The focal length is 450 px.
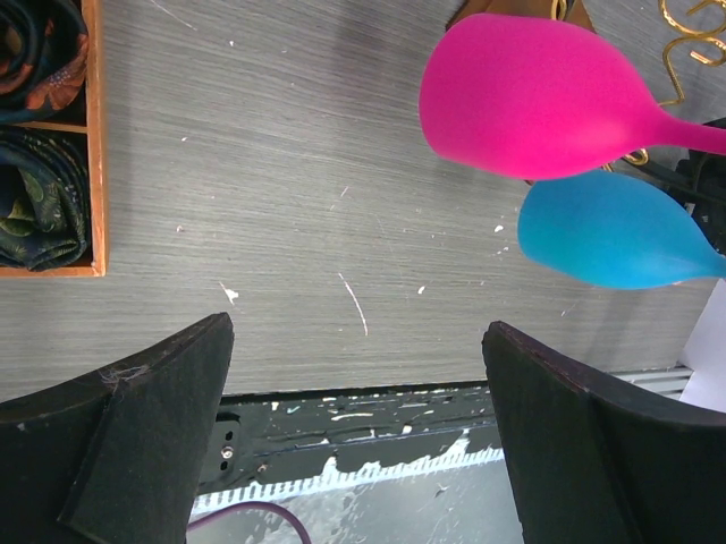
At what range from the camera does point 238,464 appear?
1.411 feet

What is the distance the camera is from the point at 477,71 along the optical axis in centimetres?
21.3

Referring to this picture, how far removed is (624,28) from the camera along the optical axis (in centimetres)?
44.2

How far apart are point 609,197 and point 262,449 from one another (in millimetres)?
379

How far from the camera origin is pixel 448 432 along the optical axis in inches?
22.03

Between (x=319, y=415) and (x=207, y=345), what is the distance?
0.36 meters

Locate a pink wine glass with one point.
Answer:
(533, 96)

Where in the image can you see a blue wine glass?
[613,232]

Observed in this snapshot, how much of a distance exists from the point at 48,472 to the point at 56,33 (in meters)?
0.23

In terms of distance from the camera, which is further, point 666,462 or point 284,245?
point 284,245

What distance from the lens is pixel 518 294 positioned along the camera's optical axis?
0.52 meters

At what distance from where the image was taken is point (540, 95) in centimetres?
19.2

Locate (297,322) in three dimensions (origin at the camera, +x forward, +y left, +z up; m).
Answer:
(0.408, 0.060, -0.045)

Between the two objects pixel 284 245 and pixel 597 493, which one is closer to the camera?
pixel 597 493

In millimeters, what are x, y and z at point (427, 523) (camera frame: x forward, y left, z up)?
(615, -89, -348)

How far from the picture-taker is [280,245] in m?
0.37

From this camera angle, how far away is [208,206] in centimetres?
33.6

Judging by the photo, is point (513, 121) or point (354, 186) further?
point (354, 186)

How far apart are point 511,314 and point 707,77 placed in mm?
365

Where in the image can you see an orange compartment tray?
(93, 136)
